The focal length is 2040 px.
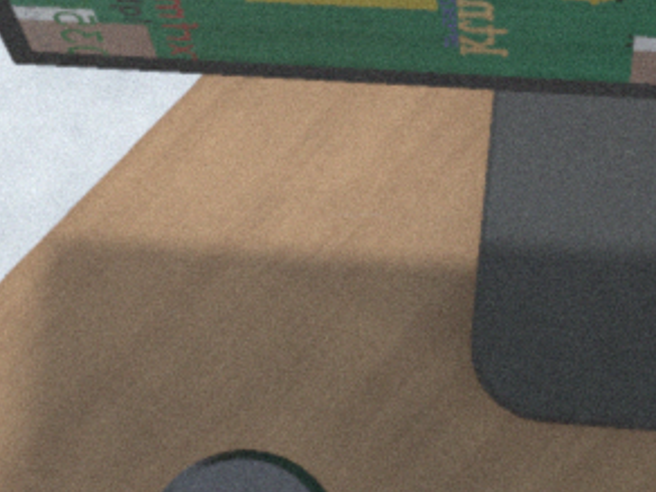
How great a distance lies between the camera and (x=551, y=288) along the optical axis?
0.680 meters

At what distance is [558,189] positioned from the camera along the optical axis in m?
0.694

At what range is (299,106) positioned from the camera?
0.726 meters

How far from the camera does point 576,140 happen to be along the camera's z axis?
700mm

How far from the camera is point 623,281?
679mm

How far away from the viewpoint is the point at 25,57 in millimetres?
647

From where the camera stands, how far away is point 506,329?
2.217 feet

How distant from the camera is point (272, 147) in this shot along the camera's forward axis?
2.364 ft
